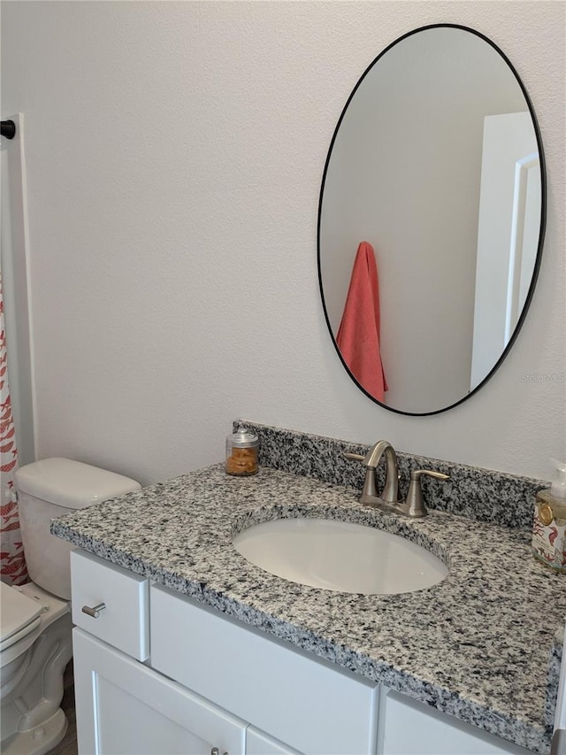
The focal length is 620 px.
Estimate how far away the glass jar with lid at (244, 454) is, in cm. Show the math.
Edges: (241, 427), (241, 476)
True span ≈ 10.2 cm
Apparent span = 476 − 427 = 49 px
Distance = focal length × true span / apparent span = 620 × 10.2 / 49 = 129.1 cm
